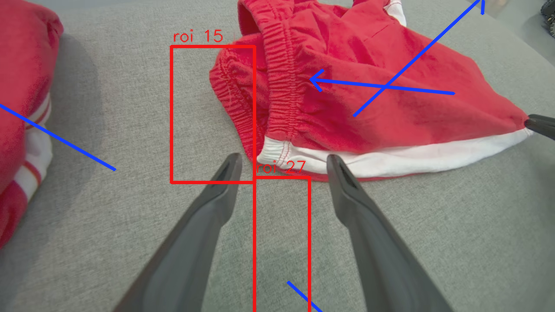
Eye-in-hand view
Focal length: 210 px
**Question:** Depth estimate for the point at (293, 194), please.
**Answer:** around 153 millimeters

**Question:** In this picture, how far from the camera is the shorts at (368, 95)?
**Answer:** around 136 millimeters

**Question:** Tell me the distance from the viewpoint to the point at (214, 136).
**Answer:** around 164 millimeters

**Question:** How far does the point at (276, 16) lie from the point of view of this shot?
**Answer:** around 134 millimeters

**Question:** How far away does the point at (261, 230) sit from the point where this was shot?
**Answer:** around 139 millimeters

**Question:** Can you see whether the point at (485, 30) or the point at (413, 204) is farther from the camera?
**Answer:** the point at (485, 30)

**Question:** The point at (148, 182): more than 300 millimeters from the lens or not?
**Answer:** no

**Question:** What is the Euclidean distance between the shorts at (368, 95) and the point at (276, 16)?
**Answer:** around 78 millimeters

